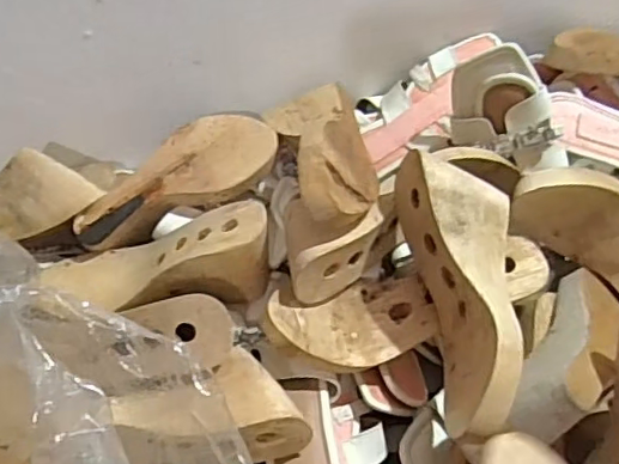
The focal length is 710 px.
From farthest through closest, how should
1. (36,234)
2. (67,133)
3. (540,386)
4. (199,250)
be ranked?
(67,133), (36,234), (199,250), (540,386)

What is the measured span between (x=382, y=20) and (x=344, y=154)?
194 millimetres

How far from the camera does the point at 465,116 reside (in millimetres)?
649

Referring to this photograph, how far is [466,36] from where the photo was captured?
0.707m

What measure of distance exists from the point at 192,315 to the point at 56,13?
30.4cm

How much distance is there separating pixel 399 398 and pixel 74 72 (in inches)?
16.51

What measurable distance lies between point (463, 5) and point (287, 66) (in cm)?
17.9

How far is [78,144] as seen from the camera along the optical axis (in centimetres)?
71.2

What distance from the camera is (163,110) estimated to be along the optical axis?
69.9 cm

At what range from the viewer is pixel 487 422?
47.5 centimetres

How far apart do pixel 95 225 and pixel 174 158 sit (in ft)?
0.310

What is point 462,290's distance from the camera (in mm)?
534

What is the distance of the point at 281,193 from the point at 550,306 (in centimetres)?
25.2

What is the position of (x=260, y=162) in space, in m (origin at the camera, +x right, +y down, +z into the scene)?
(-0.045, -0.065, 0.652)

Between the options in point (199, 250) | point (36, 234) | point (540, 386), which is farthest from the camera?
point (36, 234)

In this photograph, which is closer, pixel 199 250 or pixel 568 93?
pixel 199 250

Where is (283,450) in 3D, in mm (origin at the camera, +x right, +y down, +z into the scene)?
(-20, 163, 526)

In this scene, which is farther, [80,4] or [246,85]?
[246,85]

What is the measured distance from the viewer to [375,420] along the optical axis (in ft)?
1.946

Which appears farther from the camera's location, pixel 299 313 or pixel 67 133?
pixel 67 133

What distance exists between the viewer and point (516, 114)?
622 millimetres

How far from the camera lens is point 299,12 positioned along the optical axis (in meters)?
0.666

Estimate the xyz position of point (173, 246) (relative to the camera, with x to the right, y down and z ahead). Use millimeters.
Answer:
(-119, 13, 614)
